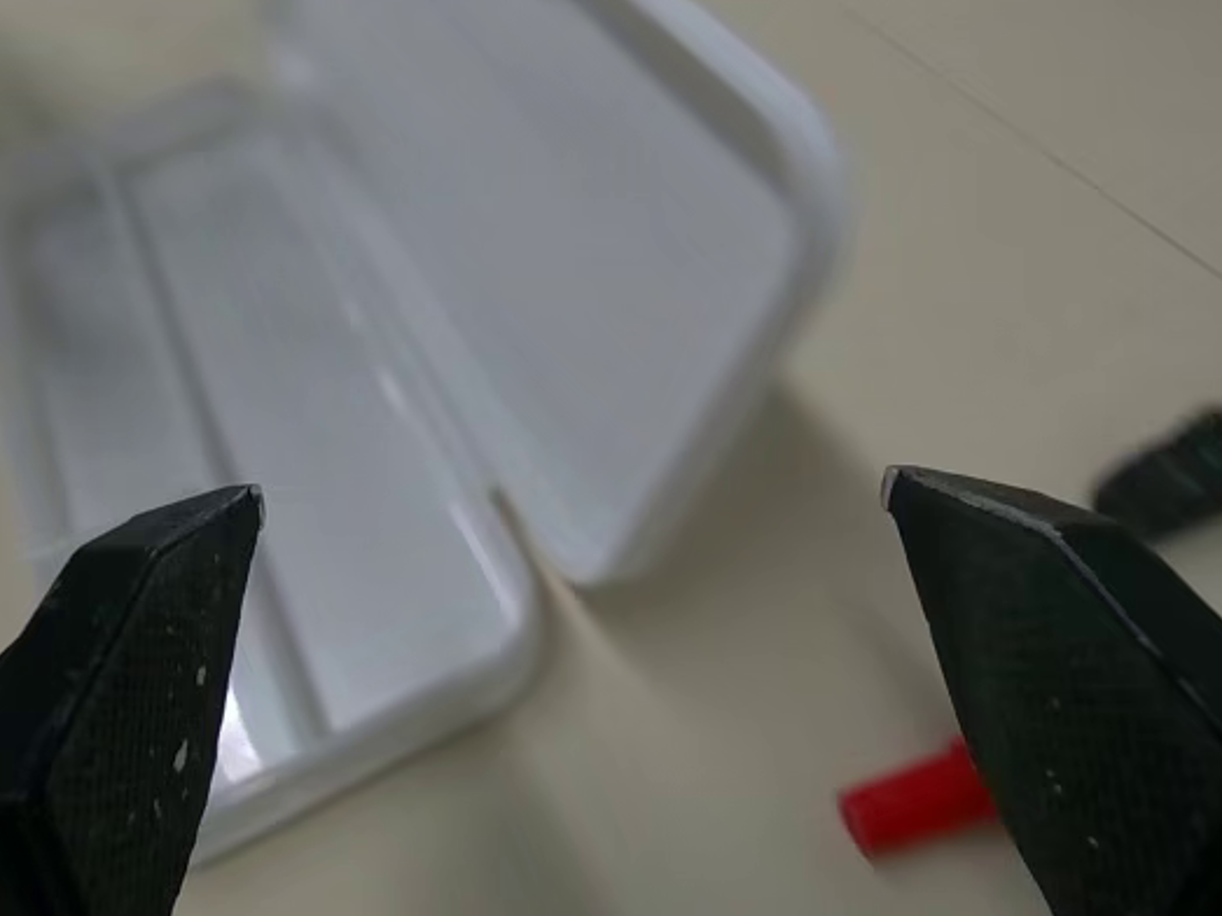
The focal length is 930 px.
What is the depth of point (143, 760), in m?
0.069
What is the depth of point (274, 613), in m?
0.197
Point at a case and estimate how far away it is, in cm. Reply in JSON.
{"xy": [339, 440], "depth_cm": 22.1}
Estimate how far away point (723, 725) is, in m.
0.177
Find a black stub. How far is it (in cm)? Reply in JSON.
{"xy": [1178, 473], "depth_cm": 18.4}
